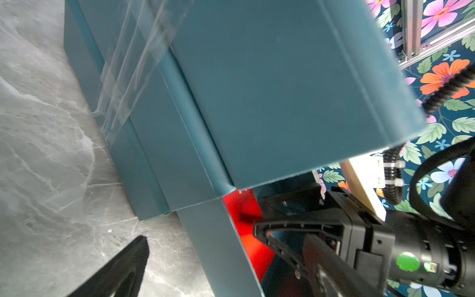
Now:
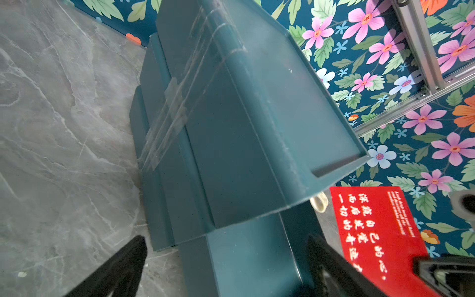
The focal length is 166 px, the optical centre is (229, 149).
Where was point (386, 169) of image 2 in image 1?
hidden
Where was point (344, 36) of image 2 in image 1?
out of view
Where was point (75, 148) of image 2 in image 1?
out of view
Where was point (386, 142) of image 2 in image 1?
hidden
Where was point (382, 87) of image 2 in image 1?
hidden
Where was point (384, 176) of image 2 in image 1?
hidden
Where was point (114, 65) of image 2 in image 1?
out of view
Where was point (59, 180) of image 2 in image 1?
out of view
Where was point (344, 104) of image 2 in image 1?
hidden
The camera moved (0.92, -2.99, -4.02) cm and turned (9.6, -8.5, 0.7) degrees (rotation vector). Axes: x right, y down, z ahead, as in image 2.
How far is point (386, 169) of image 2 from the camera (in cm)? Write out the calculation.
In image 1: hidden, so can't triangulate
Estimated depth ~ 63.1 cm
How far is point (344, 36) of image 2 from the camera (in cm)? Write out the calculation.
In image 1: out of view, so can't triangulate
Estimated depth ~ 43.0 cm
